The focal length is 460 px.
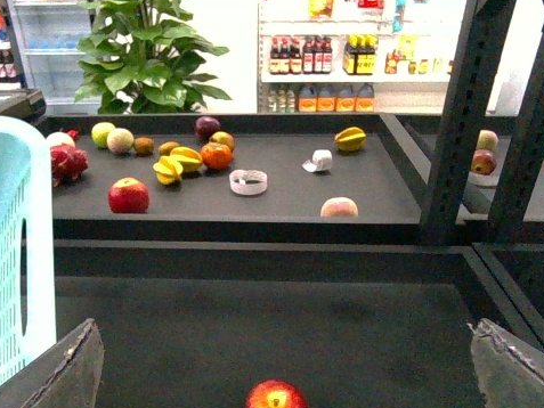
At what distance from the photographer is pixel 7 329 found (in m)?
0.416

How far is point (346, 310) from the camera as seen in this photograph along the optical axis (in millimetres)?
767

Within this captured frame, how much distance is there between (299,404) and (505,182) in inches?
21.69

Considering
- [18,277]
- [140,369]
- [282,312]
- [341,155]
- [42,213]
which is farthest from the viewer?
[341,155]

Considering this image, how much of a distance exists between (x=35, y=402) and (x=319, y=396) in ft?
1.959

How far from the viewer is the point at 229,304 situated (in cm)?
77.1

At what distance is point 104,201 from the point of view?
1084 millimetres

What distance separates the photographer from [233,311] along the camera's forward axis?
2.486 feet

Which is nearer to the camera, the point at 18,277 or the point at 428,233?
the point at 18,277

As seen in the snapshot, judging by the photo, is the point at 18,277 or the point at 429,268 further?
the point at 429,268

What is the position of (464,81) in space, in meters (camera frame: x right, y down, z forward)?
(0.288, -0.184, 0.712)

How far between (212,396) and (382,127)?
1049mm

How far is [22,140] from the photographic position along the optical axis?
37.7cm

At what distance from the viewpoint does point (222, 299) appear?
0.782 m

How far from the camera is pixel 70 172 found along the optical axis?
116.4 centimetres

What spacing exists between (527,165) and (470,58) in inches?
9.07

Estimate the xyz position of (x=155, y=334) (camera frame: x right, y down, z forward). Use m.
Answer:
(-0.185, 0.208, 0.702)

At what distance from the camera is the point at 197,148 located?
1377 millimetres

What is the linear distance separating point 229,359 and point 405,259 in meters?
0.364

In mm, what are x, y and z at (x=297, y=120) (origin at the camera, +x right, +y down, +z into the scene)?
(78, -267, 1481)

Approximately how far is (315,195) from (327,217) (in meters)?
0.214

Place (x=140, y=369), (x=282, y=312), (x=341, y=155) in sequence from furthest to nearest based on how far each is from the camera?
(x=341, y=155) → (x=282, y=312) → (x=140, y=369)

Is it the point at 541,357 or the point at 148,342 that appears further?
the point at 148,342
